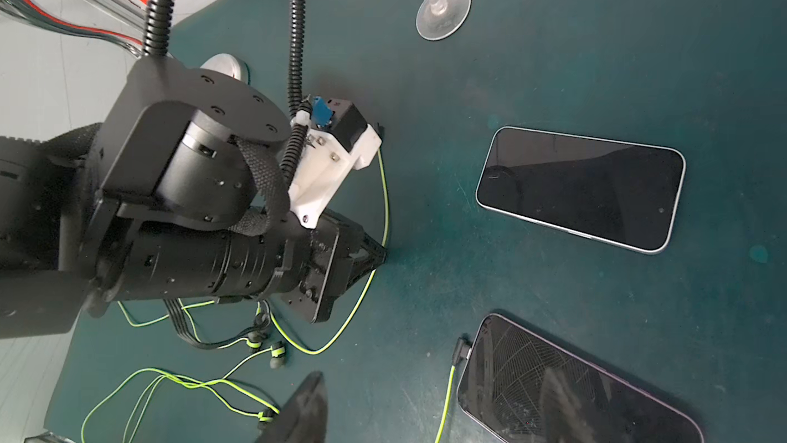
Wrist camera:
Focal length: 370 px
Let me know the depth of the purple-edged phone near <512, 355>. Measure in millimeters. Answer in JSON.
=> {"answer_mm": 274}
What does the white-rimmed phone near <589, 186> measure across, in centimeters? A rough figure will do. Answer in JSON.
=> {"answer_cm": 7}
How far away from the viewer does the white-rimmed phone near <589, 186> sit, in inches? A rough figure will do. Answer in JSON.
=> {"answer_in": 11}
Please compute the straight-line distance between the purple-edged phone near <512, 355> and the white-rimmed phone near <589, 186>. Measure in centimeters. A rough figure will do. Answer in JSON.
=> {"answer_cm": 13}
